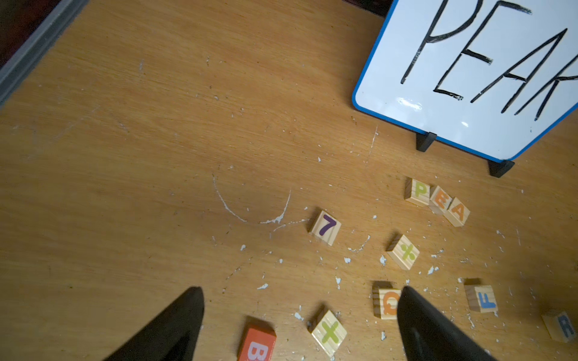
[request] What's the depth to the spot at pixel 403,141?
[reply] 33.8 centimetres
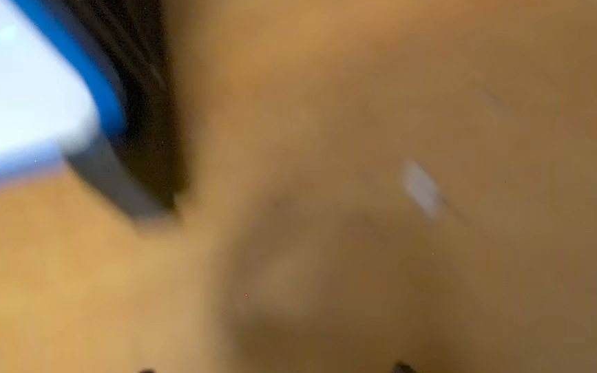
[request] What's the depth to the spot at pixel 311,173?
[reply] 11.7 centimetres
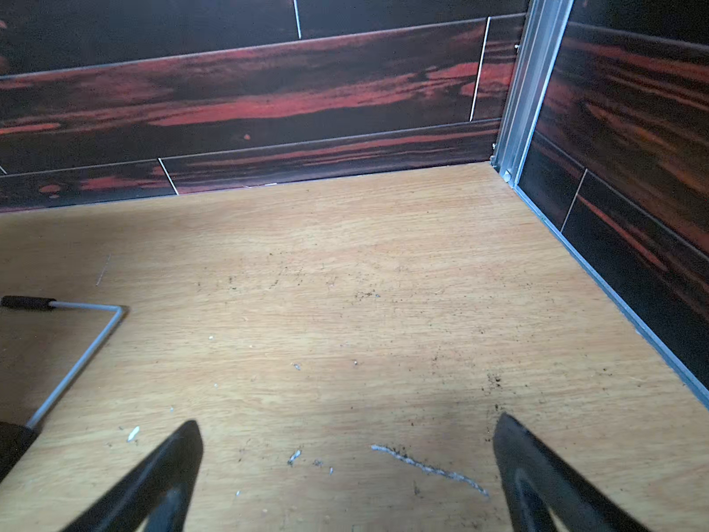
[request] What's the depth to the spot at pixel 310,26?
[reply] 34.9 centimetres
